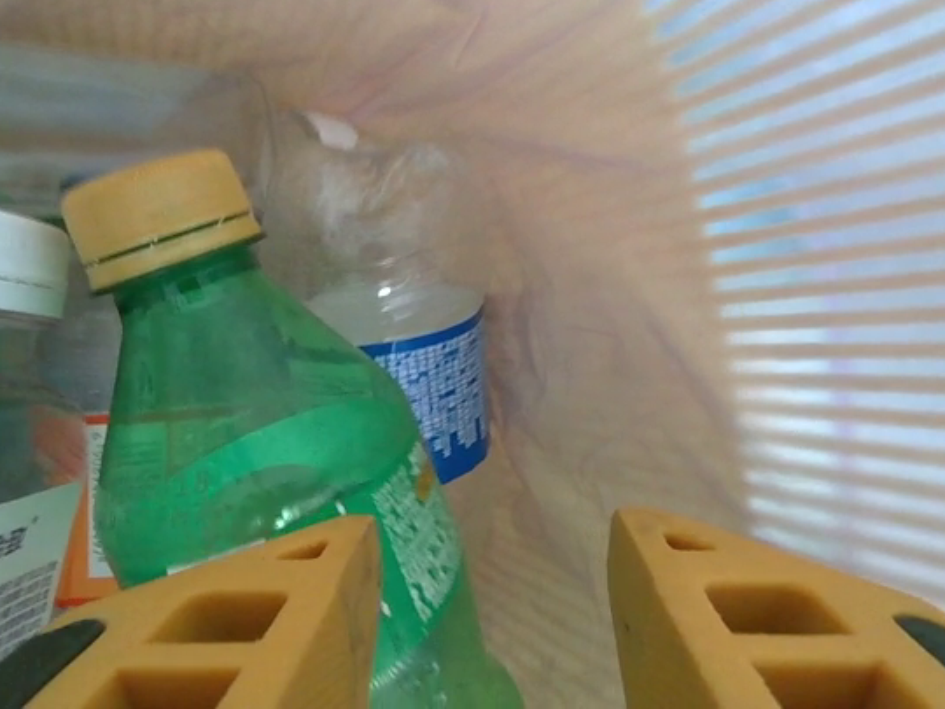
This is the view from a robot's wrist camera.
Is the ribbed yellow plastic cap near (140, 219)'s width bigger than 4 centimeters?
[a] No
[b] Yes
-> [a]
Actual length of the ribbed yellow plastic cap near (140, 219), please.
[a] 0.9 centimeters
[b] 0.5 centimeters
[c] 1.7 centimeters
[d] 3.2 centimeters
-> [d]
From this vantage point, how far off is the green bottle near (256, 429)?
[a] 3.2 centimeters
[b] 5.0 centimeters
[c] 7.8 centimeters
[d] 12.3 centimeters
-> [d]
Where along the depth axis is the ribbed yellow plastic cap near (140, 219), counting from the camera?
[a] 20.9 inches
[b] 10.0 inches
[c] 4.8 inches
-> [c]
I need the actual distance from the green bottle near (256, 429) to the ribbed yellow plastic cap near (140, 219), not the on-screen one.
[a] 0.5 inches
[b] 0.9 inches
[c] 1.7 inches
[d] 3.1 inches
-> [c]
